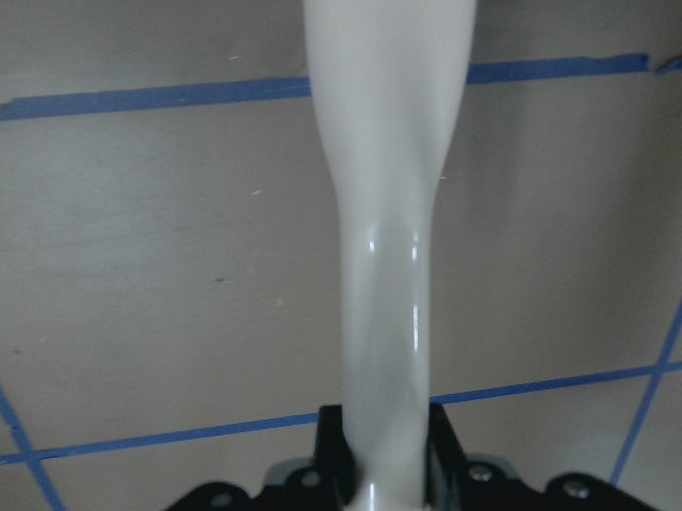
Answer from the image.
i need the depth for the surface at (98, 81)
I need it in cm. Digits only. 23.6
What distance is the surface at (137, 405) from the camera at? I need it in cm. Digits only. 34.3
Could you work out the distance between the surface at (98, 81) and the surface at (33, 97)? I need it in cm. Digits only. 3.2
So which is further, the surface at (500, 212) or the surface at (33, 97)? surface at (500, 212)
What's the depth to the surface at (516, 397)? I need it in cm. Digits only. 39.3
